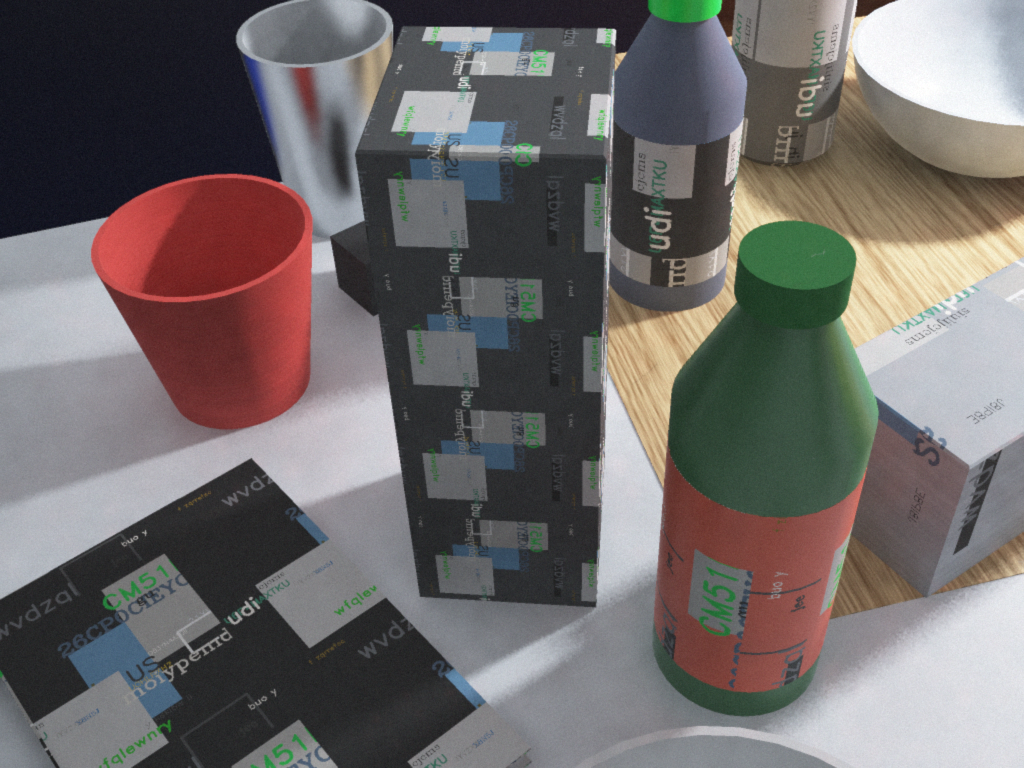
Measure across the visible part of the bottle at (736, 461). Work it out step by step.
Physical size ≈ 5.6 cm
Edges: (667, 444), (860, 491)
Size in the image = √((860 − 667)² + (491 − 444)²) = 199 px
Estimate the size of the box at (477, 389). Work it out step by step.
Physical size ≈ 20.5 cm
Edges: (472, 599), (487, 27)
Size in the image = √((487 − 472)² + (599 − 27)²) = 572 px
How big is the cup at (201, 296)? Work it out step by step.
Physical size ≈ 10.9 cm
Edges: (201, 176), (201, 425)
Size in the image = 425 − 176 = 249 px
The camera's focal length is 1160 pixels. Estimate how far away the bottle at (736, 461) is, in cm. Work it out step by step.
Distance = focal length × physical size ÷ size in the image = 1160 × 5.6 ÷ 199 = 32.6 cm
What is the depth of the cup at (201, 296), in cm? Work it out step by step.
Distance = focal length × physical size ÷ size in the image = 1160 × 10.9 ÷ 249 = 50.8 cm
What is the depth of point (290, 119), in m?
0.558
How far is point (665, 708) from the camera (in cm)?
40.0
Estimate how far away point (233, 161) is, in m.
1.006
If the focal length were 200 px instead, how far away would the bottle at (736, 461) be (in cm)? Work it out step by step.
Distance = focal length × physical size ÷ size in the image = 200 × 5.6 ÷ 199 = 5.6 cm
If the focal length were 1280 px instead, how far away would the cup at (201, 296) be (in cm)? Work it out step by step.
Distance = focal length × physical size ÷ size in the image = 1280 × 10.9 ÷ 249 = 56.0 cm
